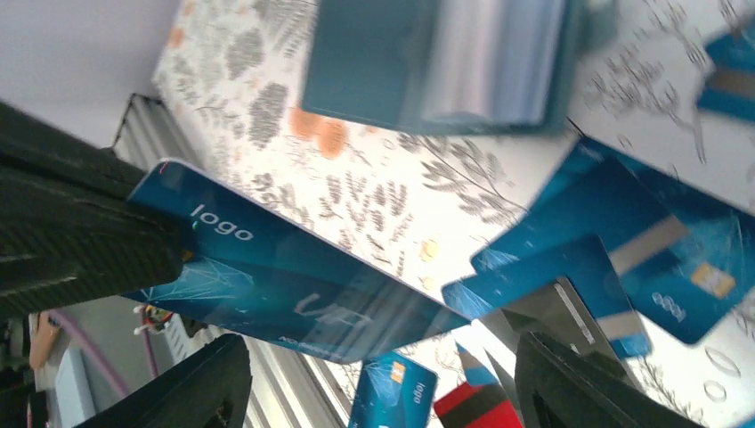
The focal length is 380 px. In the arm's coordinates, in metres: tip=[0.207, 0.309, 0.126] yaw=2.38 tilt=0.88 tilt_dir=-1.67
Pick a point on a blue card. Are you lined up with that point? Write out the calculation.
Blue card: pixel (267, 267)
Spot straight below the gripper: (532, 326)
Offset right in the picture ≈ -0.010 m
Offset up in the picture ≈ 0.021 m
Picture right, in the arm's axes = (cos(yaw), sin(yaw)) = (cos(2.38), sin(2.38)) = (-0.724, 0.690)
Picture up, in the arm's axes = (-sin(yaw), cos(yaw)) = (-0.690, -0.724)
Move = offset right · picture right + offset up · picture up = -0.010 · (-0.724, 0.690) + 0.021 · (-0.690, -0.724) = (-0.007, -0.022) m
New position = tip + move = (0.207, 0.309) + (-0.007, -0.022) = (0.200, 0.287) m
Length of the move = √((-0.007)² + (-0.022)²) = 0.023 m
Lined up (within 0.02 m)? 0.023 ≥ 0.02, so no
